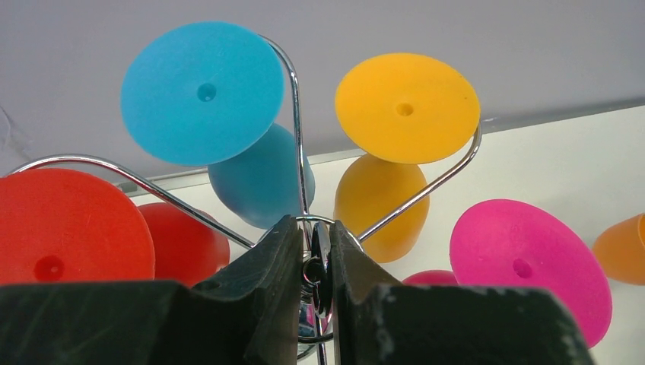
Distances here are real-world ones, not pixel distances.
1. dist the spot at (447, 96) to the spot at (227, 120)? Use a full sentence.
Going straight from the spot at (447, 96) to the spot at (227, 120) covers 11.1 cm.
2. Depth reading at the spot at (483, 268)? Use a full sentence.
The camera's distance to the spot at (483, 268) comes out to 15.1 cm.
3. Please report the distance between the lens and the spot at (552, 165). Use a full sentence.
The camera is separated from the spot at (552, 165) by 60.2 cm.
4. The spot at (447, 96) is how far from the camera? Use a full sentence.
The spot at (447, 96) lies at roughly 17.0 cm from the camera.
5. Say which is more distant from the camera: the spot at (465, 52) or the spot at (227, 120). Use a full sentence.
Ranking the spot at (465, 52) and the spot at (227, 120) by depth, the farther comes out as the spot at (465, 52).
6. the depth at the spot at (532, 167)? Use a full sentence.
The camera's distance to the spot at (532, 167) comes out to 59.5 cm.
7. Tell me the distance between the spot at (552, 165) and the spot at (483, 268). Use a full sentence.
The 3D distance between the spot at (552, 165) and the spot at (483, 268) comes to 57.2 cm.
8. The spot at (147, 92) is how far from the camera? Use a full sentence.
By my estimate, the spot at (147, 92) is 15.9 cm from the camera.
